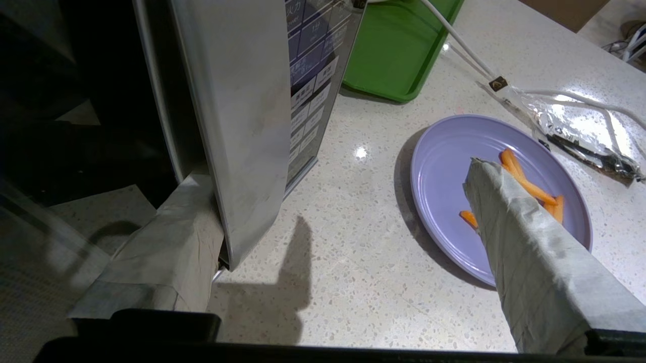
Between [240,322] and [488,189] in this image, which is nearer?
[488,189]

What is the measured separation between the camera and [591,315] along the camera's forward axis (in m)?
0.067

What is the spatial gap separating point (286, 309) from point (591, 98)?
520 millimetres

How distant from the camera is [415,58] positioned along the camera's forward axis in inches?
15.78

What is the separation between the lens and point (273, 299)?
0.246 metres

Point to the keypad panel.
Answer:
(312,75)

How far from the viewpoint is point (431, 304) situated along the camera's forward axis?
27.0 cm

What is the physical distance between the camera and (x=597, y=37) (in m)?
1.714

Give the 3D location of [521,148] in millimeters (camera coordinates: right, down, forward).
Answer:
(226, -38, 372)

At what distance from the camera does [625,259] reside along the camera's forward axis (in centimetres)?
34.9

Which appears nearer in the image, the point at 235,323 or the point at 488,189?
the point at 488,189

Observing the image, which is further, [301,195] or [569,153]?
[569,153]

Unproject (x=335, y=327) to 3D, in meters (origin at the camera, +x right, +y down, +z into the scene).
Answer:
(0.008, 0.110, 0.246)

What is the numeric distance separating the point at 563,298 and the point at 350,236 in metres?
0.213

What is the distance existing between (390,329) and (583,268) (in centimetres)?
20.0

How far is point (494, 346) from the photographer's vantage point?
269mm

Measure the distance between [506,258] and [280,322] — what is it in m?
0.187

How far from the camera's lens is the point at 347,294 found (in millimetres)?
259
